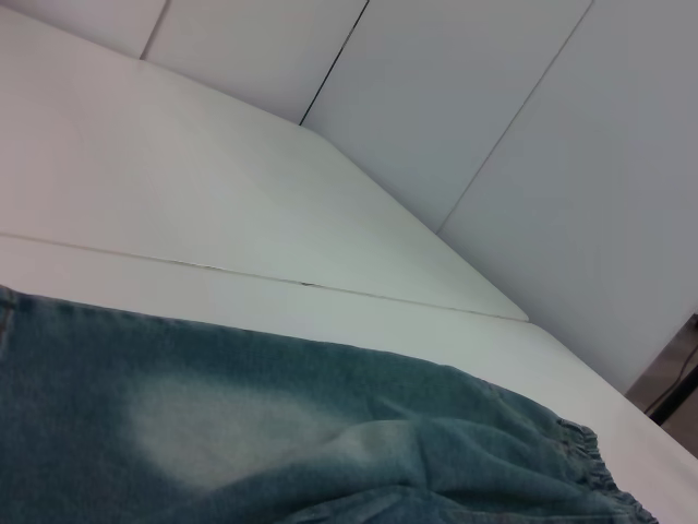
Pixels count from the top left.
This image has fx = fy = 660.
Please verify whether the lens is less than 0.67 m from point (681, 107). Answer in JSON.
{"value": false}
i need the depth for point (540, 96)
Answer in meters. Answer in JSON.
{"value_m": 1.025}
Depth to point (517, 169), please. Answer in meters. Answer in JSON.
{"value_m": 1.036}
I'm trying to figure out if point (261, 175) or point (156, 362) is closer to the camera. Which? Answer in JSON.
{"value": "point (156, 362)"}
